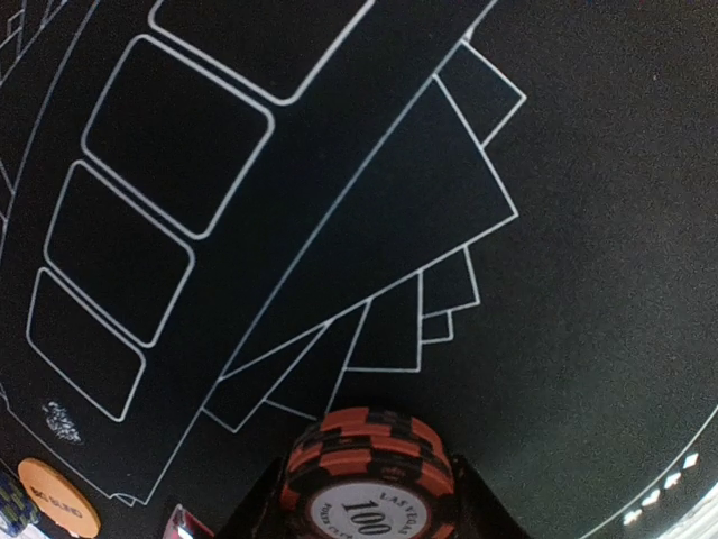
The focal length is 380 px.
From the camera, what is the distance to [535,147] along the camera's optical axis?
7.3 cm

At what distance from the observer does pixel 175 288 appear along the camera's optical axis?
3.32 inches

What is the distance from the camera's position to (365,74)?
70 millimetres

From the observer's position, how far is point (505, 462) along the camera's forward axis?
96mm

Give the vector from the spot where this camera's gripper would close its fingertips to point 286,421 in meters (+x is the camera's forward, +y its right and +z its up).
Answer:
(0.001, -0.022, 0.015)

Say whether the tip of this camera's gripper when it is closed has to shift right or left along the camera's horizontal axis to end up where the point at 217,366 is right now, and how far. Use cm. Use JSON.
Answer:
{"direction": "left", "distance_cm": 3.9}

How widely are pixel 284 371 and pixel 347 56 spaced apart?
7.3 centimetres

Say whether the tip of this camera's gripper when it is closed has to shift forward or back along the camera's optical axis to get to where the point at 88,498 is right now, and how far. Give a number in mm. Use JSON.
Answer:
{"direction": "forward", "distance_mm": 21}

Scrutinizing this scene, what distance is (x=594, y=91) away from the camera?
68 millimetres

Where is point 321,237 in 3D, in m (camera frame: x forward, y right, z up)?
(0.080, -0.010, 0.008)

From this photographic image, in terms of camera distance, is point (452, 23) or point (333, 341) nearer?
point (452, 23)

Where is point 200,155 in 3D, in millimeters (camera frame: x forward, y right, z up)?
(75, -37, 27)

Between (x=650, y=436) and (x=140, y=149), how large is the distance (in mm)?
170

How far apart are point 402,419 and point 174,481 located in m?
0.085

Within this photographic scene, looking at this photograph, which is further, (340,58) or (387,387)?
(387,387)

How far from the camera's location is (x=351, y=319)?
0.278 feet

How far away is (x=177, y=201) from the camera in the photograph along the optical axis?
0.078m

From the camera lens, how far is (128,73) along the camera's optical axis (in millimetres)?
70

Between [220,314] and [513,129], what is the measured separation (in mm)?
78

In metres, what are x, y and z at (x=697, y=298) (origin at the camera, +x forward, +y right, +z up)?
(0.080, 0.095, -0.006)

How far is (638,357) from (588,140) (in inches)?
2.40

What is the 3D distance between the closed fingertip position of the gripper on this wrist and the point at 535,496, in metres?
0.058

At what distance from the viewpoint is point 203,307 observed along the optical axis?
8.5 cm

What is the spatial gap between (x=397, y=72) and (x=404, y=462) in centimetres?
7.8
